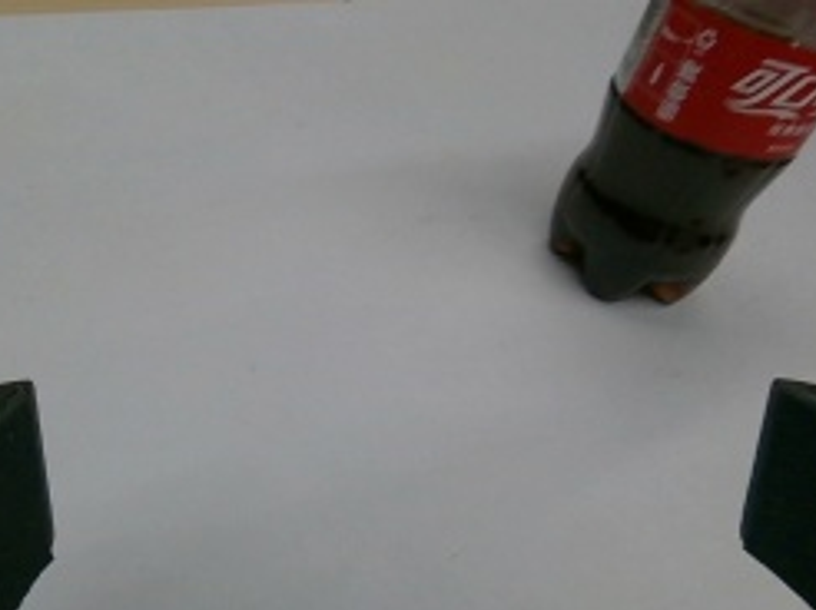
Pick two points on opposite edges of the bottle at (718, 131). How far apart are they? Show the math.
Actual size ≈ 6.0 cm
Endpoints: (623, 63), (777, 173)
Size in pixels = sqrt((777 - 623)^2 + (173 - 63)^2) = 189 px
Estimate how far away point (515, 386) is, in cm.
22.8
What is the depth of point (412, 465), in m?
0.202
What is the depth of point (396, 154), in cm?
29.9
